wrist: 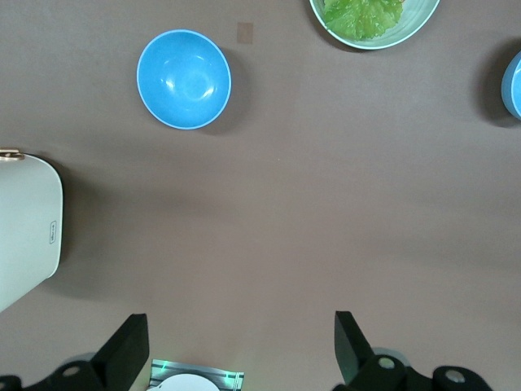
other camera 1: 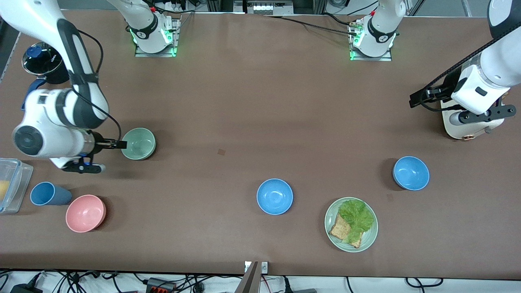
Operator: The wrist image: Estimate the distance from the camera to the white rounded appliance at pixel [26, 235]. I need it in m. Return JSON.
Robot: {"answer_m": 0.457}
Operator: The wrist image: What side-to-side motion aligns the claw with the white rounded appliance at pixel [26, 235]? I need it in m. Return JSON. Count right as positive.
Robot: {"right_m": -0.336}
